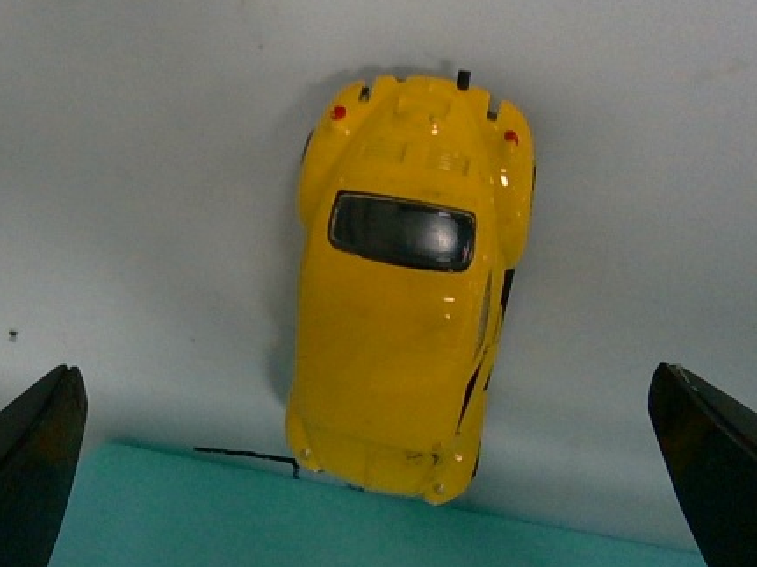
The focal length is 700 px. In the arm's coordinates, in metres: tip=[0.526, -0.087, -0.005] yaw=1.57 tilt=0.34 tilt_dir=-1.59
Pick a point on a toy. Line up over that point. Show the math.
Toy: pixel (415, 285)
Where the gripper would land: (402, 255)
Offset right in the image ~ 0.003 m
Offset up in the image ~ -0.005 m
Image right, in the arm's axes = (cos(yaw), sin(yaw)) = (cos(1.57), sin(1.57)) = (0.001, 1.000)
Image up, in the arm's axes = (-sin(yaw), cos(yaw)) = (-1.000, 0.001)
Move = offset right * image right + offset up * image up = 0.003 * (0.001, 1.000) + (-0.005) * (-1.000, 0.001) = (0.005, 0.003) m
New position = tip + move = (0.526, -0.087) + (0.005, 0.003) = (0.531, -0.084) m
Distance to move = sqrt(0.005**2 + 0.003**2) = 0.006 m
Already lined up (within 0.02 m)? 0.006 < 0.02, so yes
